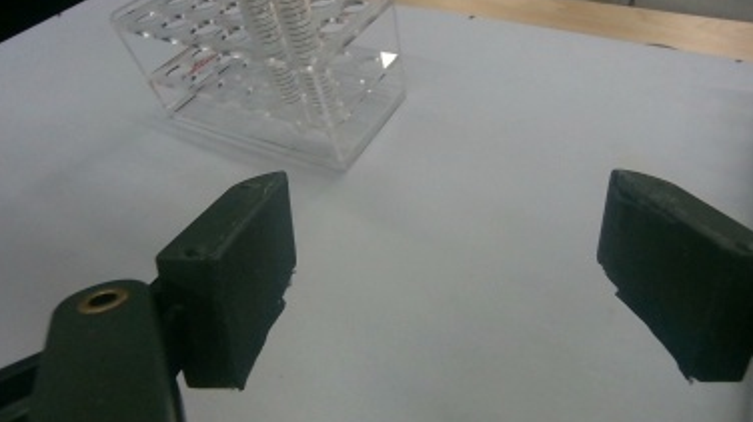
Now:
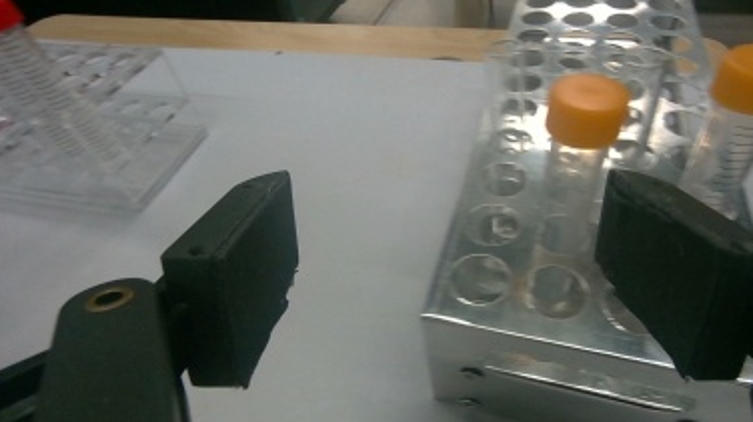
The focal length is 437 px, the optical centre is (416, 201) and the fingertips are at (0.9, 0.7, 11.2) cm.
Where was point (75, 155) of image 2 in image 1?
[291, 102]
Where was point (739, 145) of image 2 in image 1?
out of view
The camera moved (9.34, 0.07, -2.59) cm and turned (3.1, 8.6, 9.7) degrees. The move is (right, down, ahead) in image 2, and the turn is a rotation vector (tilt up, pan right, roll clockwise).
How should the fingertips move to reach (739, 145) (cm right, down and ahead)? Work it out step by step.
In image 1: out of view, so can't triangulate
Depth ≈ 12.6 cm
Right of the camera = (x − centre x) × depth ÷ focal length = (739 − 416) × 12.6 ÷ 437 = 9.3 cm
Down from the camera = (y − centre y) × depth ÷ focal length = (145 − 201) × 12.6 ÷ 437 = -1.6 cm
From the fingertips = (right, down, depth) − fingertips = (9.3, -1.6, 12.6) − (0.9, 0.7, 11.2) = (8.4, -2.3, 1.4) cm
Between the fingers? no
